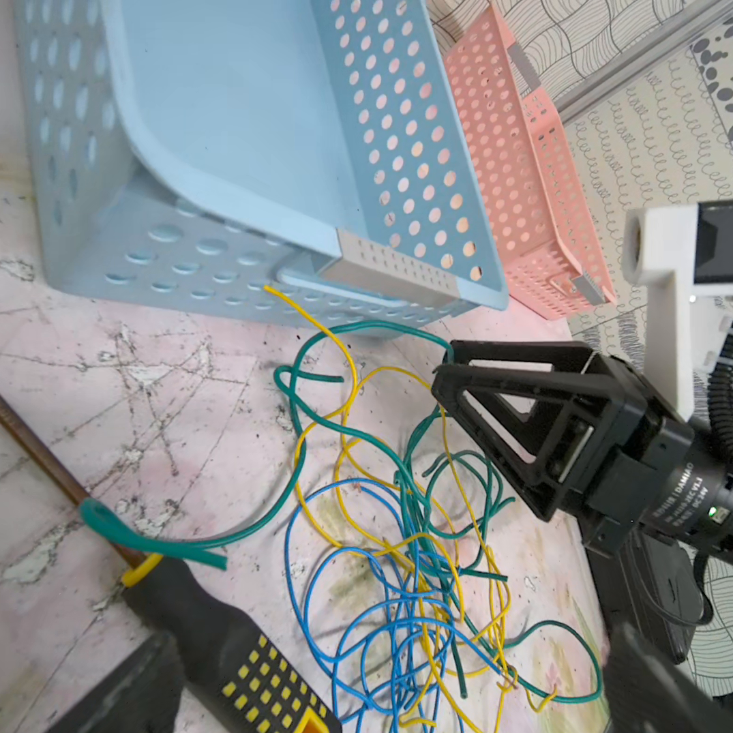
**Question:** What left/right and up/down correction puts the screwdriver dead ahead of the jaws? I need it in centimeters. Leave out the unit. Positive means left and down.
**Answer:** (+5.0, +4.8)

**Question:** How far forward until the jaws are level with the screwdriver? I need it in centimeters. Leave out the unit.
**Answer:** 3.1

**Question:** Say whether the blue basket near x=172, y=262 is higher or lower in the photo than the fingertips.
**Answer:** higher

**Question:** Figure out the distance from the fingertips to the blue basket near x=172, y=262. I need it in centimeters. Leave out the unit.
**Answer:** 13.5

